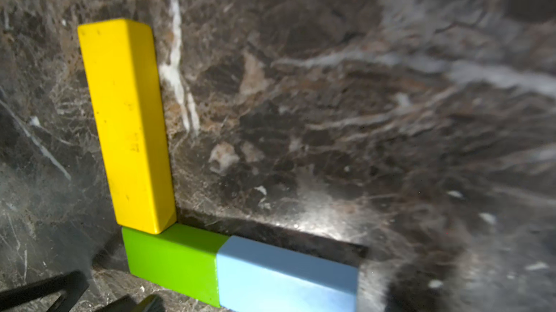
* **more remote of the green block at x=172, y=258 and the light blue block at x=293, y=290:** green block
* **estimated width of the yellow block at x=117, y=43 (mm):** 32
